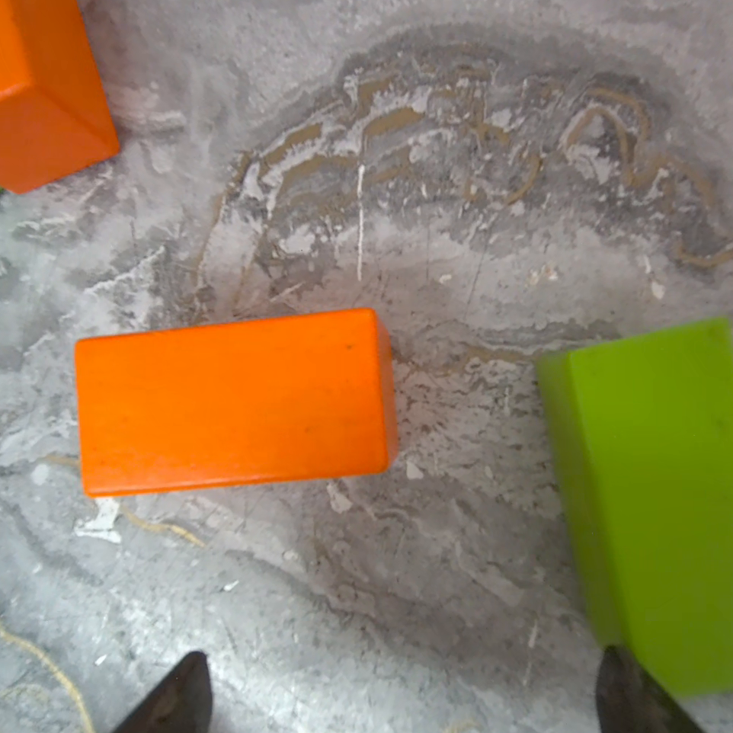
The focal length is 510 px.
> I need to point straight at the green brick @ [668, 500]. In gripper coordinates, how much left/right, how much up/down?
Move 4.6 cm to the right and 3.1 cm up.
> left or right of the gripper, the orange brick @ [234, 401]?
Looks like left.
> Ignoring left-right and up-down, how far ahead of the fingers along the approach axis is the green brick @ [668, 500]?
1.1 cm forward.
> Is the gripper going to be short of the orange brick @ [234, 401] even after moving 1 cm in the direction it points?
yes
